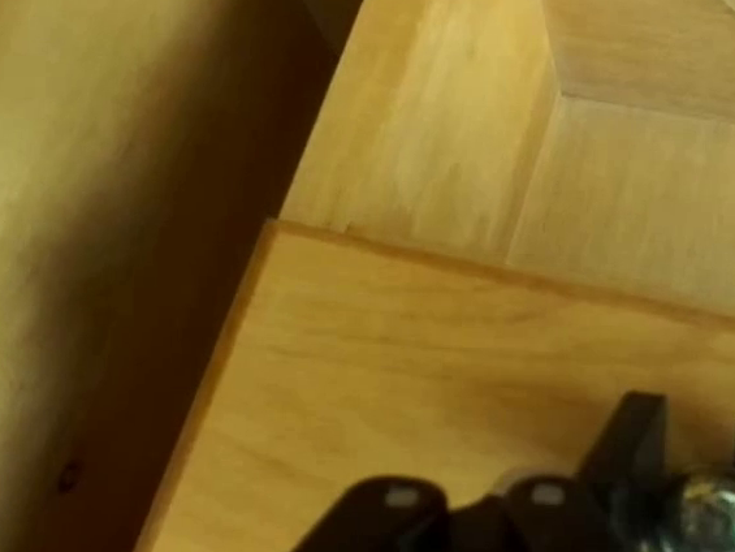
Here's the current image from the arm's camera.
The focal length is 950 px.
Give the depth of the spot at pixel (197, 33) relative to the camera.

~33.7 centimetres

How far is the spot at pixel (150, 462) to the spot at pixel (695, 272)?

~20.6 centimetres

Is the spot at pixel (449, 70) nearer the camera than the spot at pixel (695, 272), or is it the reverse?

the spot at pixel (449, 70)

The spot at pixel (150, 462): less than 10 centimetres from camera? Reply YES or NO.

NO

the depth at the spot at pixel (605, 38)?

~33.1 centimetres

